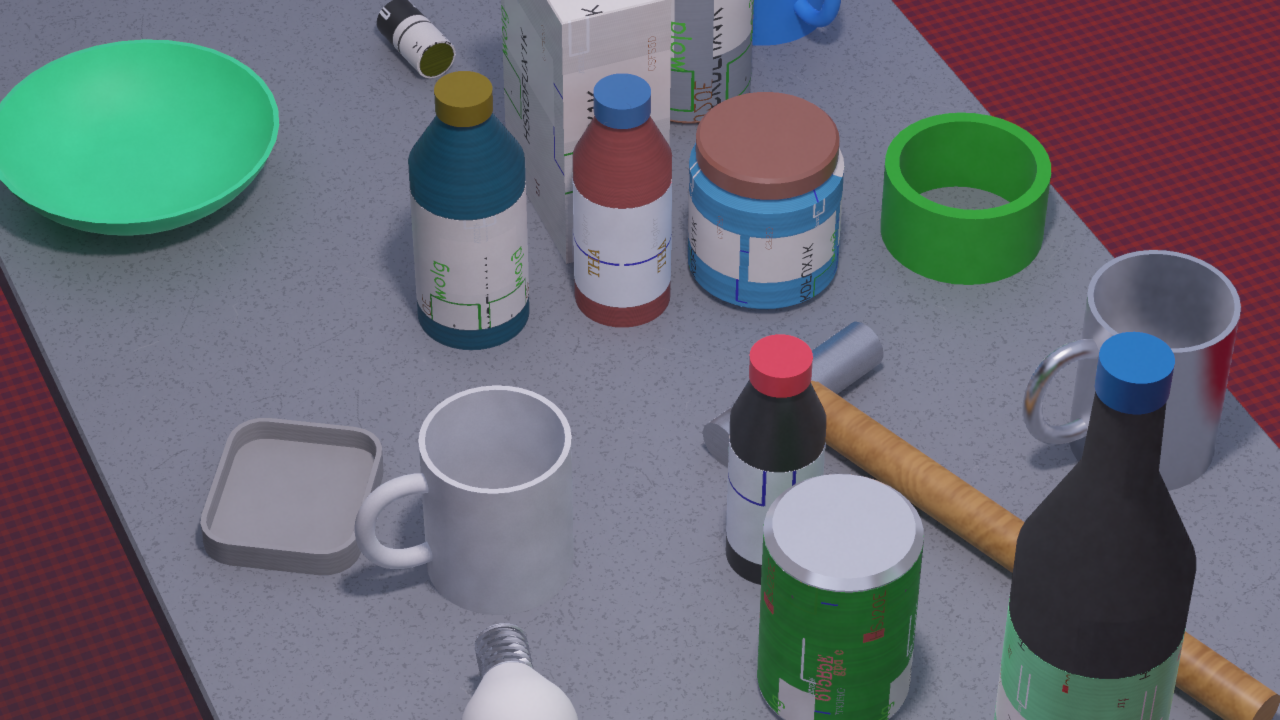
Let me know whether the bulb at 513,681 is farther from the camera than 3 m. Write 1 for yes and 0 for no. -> 0
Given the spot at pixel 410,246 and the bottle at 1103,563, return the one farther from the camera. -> the spot at pixel 410,246
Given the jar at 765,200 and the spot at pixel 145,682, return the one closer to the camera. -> the jar at 765,200
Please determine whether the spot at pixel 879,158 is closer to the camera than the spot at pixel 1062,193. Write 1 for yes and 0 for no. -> 1
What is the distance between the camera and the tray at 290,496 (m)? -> 1.58 m
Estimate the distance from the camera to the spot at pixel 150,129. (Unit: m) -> 1.80 m
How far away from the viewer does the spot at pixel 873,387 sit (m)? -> 1.65 m
